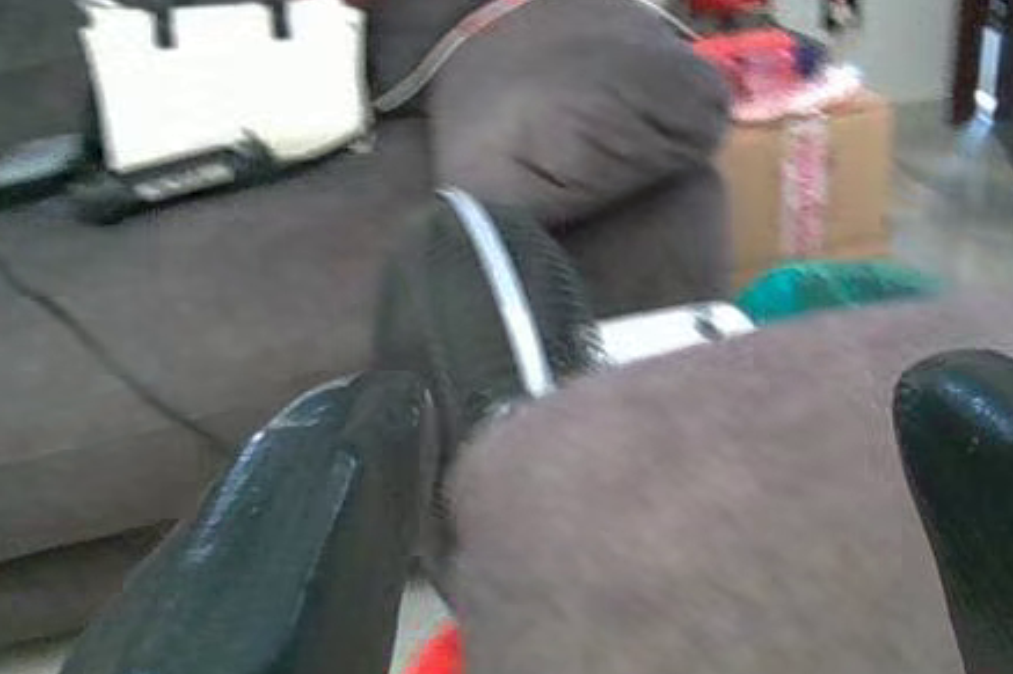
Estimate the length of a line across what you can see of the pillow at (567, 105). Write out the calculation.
Real size ≈ 25.1 cm
Edge pixels: (437, 165), (690, 49)
Apparent size = √((690 − 437)² + (165 − 49)²) = 278 px
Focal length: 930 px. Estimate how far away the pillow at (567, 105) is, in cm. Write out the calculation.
Depth = focal length × real size ÷ apparent size = 930 × 25.1 ÷ 278 = 84.0 cm
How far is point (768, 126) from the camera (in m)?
1.024
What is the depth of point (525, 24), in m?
0.974
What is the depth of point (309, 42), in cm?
103.9
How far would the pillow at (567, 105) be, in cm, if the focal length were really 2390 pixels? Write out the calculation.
Depth = focal length × real size ÷ apparent size = 2390 × 25.1 ÷ 278 = 215.8 cm
